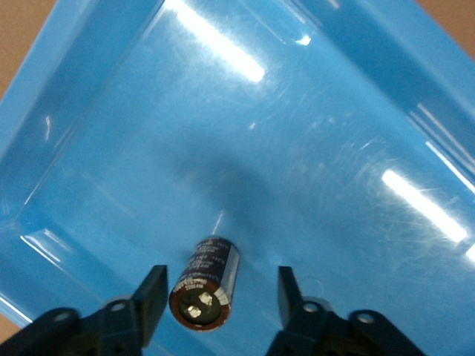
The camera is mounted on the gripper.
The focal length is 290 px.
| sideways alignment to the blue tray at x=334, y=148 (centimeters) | 6 right |
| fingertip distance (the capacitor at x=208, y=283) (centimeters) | 3 |
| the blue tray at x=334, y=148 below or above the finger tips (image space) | above |
